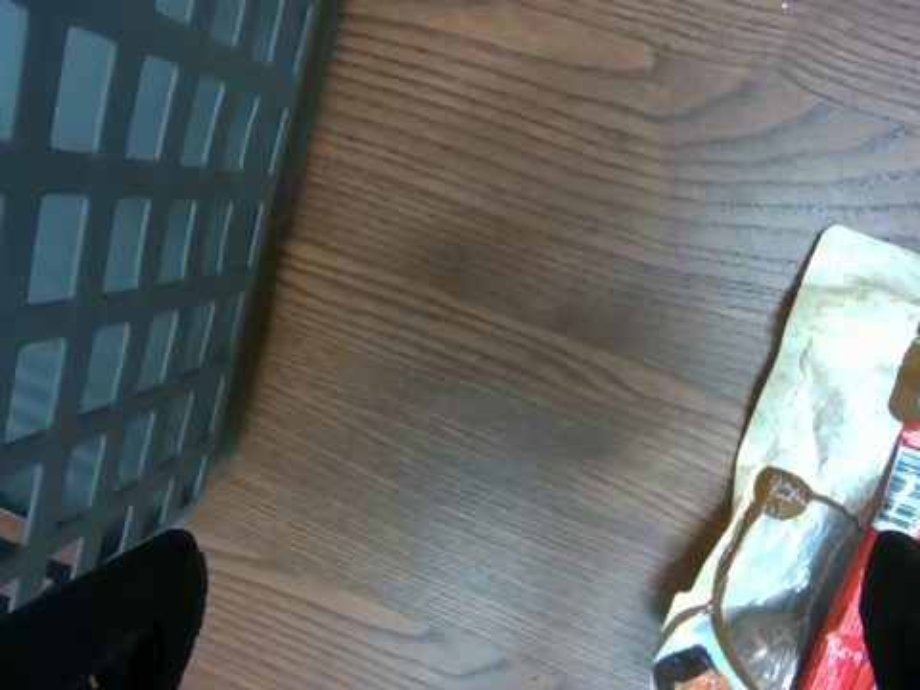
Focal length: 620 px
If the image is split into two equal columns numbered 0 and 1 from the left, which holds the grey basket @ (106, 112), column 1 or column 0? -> column 0
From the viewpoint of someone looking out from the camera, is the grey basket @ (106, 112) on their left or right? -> left
